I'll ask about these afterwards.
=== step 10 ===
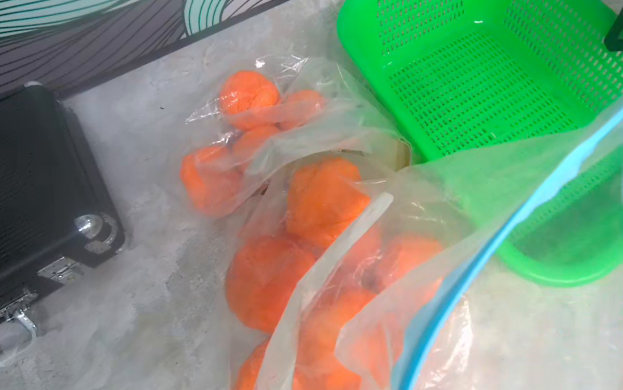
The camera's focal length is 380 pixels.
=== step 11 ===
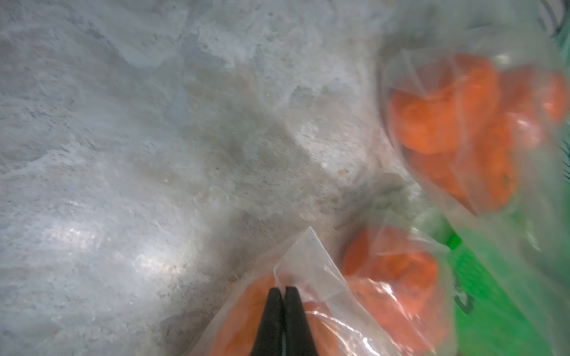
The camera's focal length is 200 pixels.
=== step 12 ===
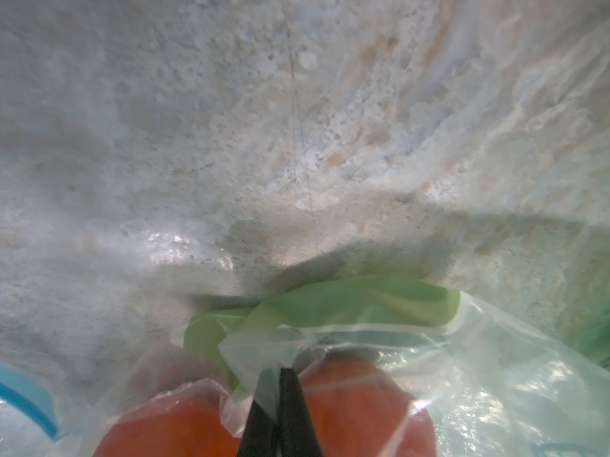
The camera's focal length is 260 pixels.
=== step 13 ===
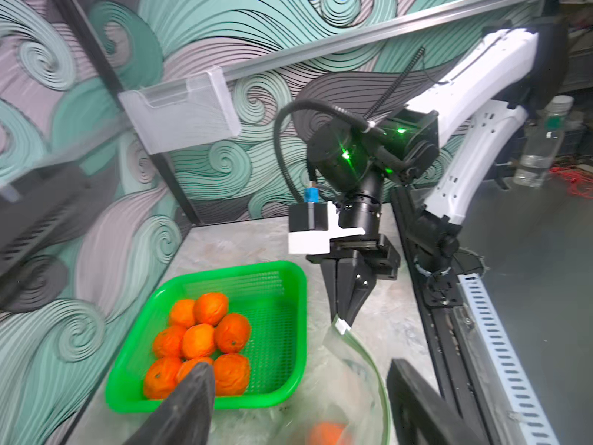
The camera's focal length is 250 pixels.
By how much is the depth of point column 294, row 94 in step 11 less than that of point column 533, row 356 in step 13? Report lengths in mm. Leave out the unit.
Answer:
265
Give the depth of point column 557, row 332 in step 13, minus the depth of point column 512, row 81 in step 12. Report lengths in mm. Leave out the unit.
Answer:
321
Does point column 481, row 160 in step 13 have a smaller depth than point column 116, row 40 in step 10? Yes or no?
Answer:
yes
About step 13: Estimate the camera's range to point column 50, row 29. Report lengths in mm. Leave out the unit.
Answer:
583
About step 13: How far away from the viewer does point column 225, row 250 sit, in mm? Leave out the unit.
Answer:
799
